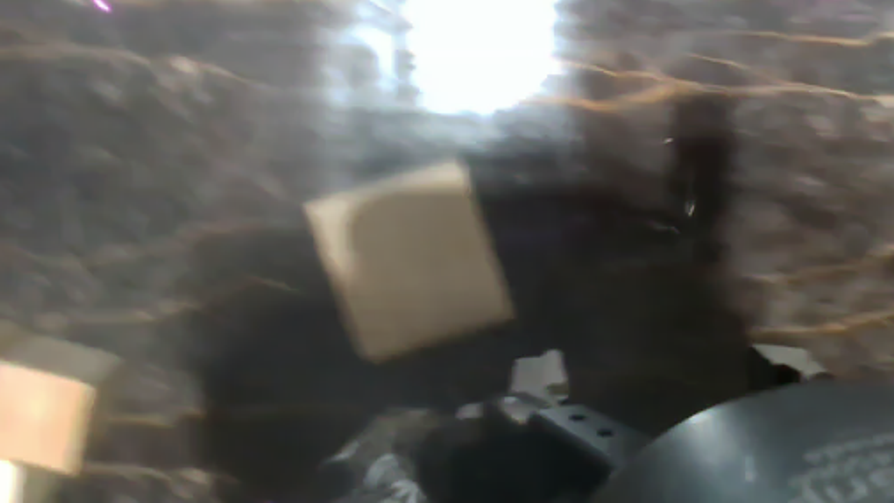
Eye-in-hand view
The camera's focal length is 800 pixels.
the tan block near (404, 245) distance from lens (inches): 10.9
